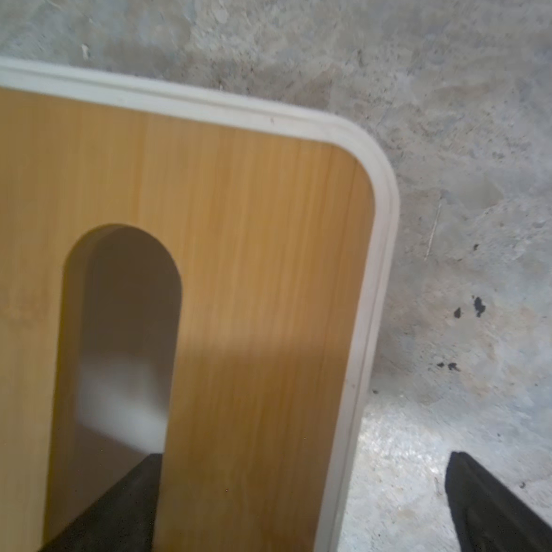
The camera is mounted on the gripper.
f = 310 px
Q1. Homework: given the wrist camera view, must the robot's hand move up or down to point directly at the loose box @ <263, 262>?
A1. Up

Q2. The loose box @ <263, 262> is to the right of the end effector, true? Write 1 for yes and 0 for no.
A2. 0

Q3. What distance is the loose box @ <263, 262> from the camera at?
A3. 7.1 centimetres

